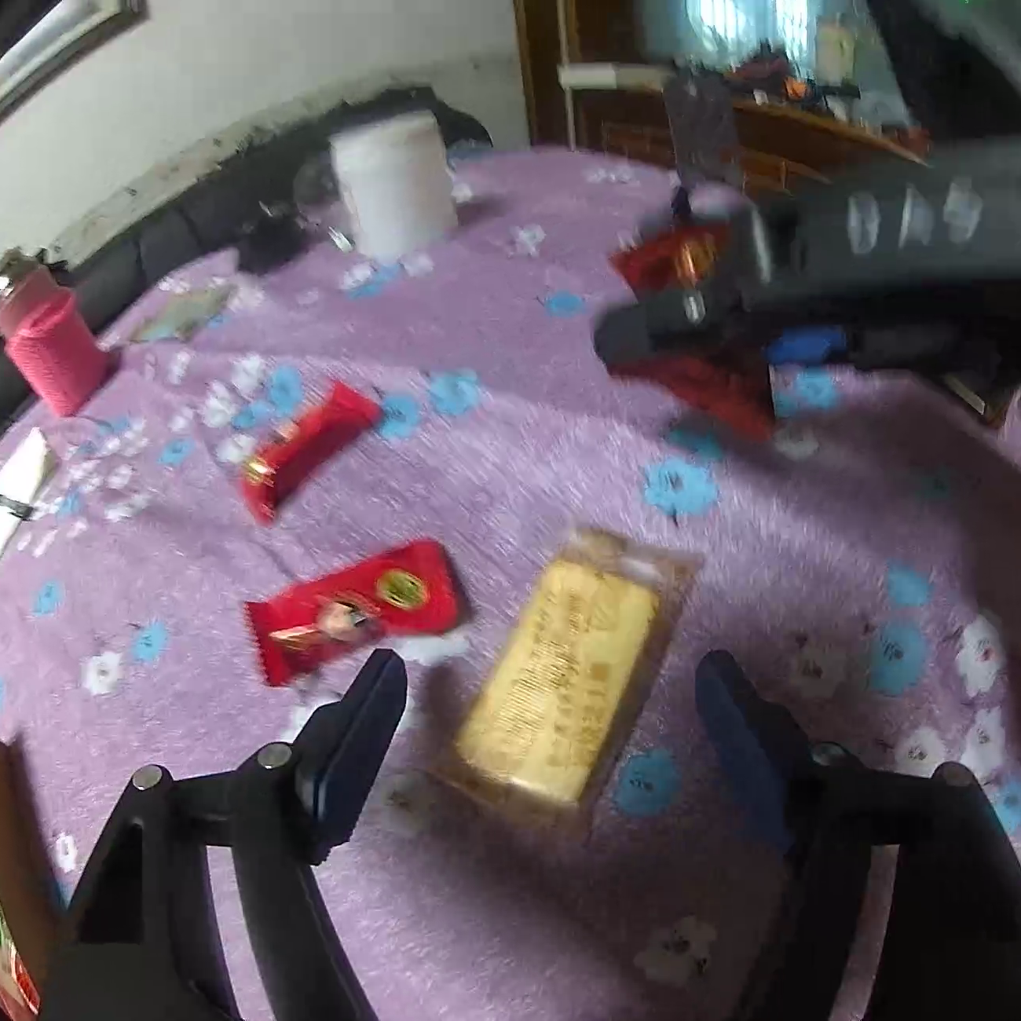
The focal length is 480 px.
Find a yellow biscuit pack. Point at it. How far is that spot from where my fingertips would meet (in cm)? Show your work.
Where the fingertips would meet: pixel (551, 654), depth ≈ 13.1 cm
Yellow biscuit pack: pixel (581, 629), depth ≈ 12.7 cm
Ahead = object depth − fingertip depth = 12.7 − 13.1 = -0.4 cm
Right of the fingertips ≈ 0.8 cm
Down from the fingertips ≈ -0.8 cm
Straight-line distance = √(ahead² + right² + down²) = √((-0.4)² + 0.8² + (-0.8)²) = 1.2 cm
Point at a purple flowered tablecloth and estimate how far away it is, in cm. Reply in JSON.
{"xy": [754, 511], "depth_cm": 13.9}
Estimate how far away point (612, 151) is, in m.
1.00
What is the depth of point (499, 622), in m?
0.14
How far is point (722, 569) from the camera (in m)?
0.14
